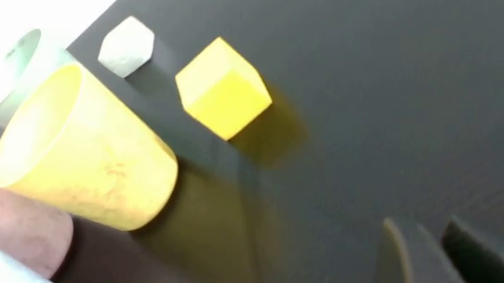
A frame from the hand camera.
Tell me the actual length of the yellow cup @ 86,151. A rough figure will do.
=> 103 millimeters
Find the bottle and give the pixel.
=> Not visible
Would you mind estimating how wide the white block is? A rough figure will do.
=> 48 millimeters
